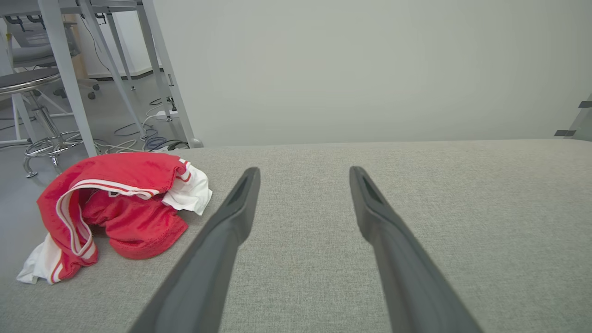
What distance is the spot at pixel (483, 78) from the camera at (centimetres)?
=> Somewhere near 57.0 cm.
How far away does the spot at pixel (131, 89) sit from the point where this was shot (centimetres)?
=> The spot at pixel (131, 89) sits about 230.6 cm away.
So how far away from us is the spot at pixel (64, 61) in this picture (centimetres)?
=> Looks like 77.5 cm.
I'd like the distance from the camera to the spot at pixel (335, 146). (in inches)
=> Around 17.9 in.
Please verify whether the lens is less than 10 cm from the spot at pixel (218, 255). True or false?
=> true
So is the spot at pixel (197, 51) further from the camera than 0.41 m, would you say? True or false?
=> true
